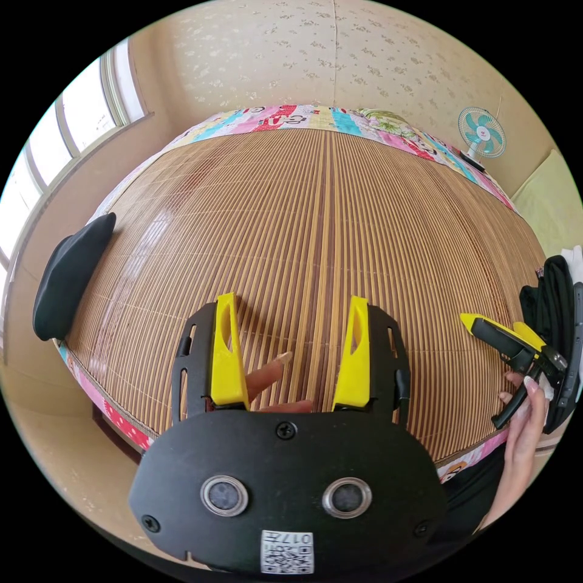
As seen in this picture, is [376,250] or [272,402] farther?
[376,250]

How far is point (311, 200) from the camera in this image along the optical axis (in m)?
0.237

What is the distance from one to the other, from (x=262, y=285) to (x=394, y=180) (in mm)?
354

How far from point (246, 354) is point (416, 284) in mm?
205

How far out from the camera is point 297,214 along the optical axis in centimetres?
22.3

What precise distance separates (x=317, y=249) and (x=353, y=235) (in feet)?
0.182

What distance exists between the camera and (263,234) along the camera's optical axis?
0.209m

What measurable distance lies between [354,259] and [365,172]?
24.6cm

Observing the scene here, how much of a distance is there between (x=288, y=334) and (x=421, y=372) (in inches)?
5.59

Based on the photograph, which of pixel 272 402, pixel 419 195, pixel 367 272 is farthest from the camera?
pixel 419 195

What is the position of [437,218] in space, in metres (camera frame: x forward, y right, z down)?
(0.232, 0.266, -0.148)

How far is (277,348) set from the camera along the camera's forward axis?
0.152m

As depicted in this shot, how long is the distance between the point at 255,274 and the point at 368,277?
12.6 cm

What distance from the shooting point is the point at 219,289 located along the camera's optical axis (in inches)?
7.00

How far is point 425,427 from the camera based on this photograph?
10.9cm

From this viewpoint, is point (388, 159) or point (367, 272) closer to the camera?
point (367, 272)

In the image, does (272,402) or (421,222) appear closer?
(272,402)

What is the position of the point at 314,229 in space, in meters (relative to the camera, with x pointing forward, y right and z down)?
(0.211, 0.026, -0.089)

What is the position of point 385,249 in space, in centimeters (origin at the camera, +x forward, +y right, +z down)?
(19.8, 11.7, -6.3)

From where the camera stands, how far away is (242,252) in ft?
0.648

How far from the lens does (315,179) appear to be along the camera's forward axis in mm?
264

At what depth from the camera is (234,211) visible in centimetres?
23.2

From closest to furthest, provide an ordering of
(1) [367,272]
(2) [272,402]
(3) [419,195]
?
(2) [272,402], (1) [367,272], (3) [419,195]
